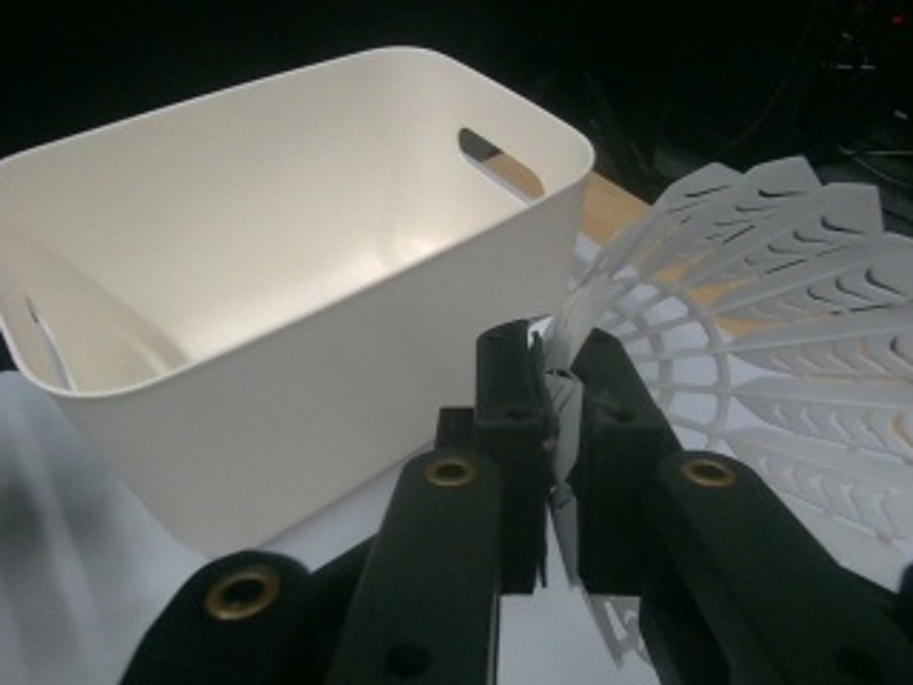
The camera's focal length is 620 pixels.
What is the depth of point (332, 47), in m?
1.251
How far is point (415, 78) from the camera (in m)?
0.388
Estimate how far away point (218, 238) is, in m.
0.383
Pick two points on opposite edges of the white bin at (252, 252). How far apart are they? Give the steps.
Physical span ≈ 22.6 cm
Opposite edges: (244, 85), (368, 477)
Span in the image = √((368 - 244)² + (477 - 85)²) = 411 px
